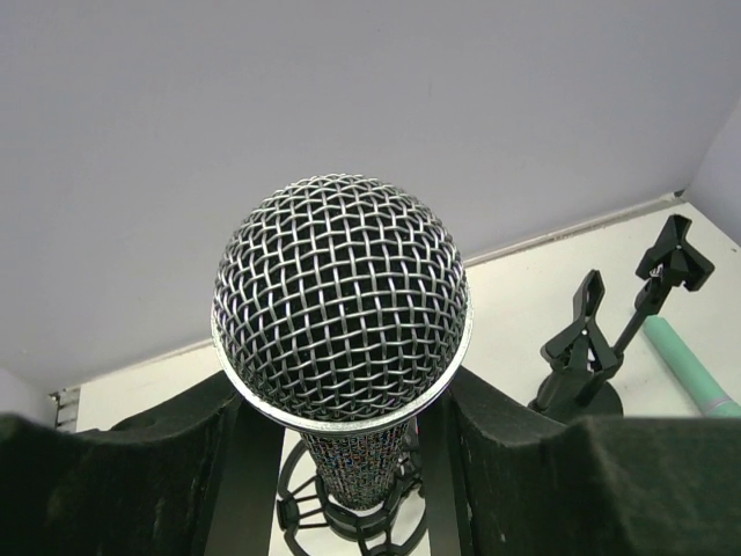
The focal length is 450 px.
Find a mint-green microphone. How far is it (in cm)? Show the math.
Pixel: (706, 393)
Opposite edges: (678, 380), (700, 362)
Span in the image = √((700 - 678)² + (380 - 362)²) = 28 px
True span ≈ 3.6 cm
Distance = focal length · true span / span in the image = 450 · 3.6 / 28 = 57.9 cm
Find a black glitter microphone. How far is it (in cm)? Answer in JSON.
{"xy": [343, 313], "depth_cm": 8.4}
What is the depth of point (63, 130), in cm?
44.0
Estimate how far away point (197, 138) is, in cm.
49.0
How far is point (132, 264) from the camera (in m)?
0.59
